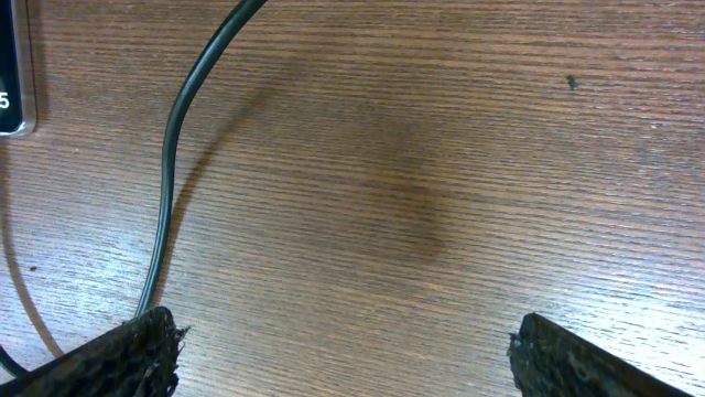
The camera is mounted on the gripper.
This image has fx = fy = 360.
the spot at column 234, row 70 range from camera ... 141 millimetres.
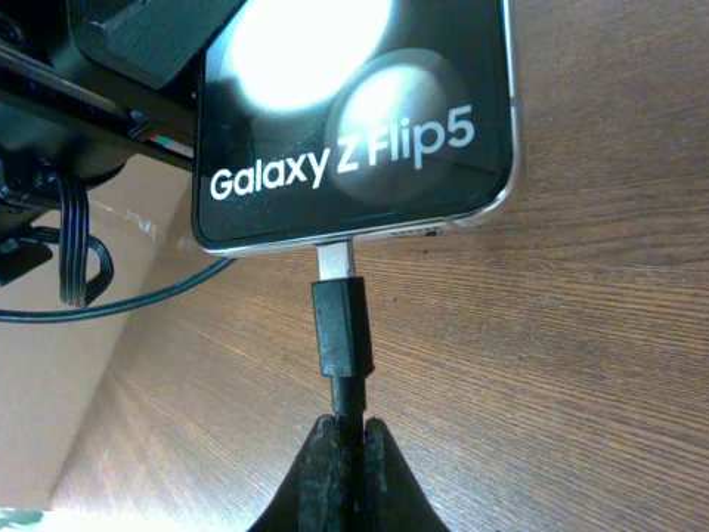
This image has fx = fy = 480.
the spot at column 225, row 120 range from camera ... 105 millimetres.
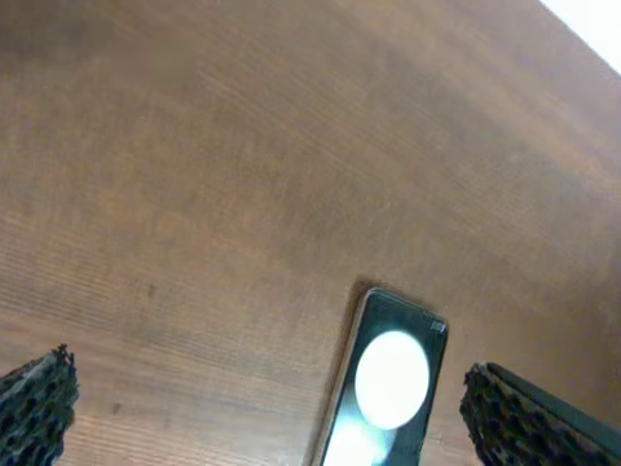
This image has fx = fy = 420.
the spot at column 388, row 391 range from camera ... 261 millimetres.
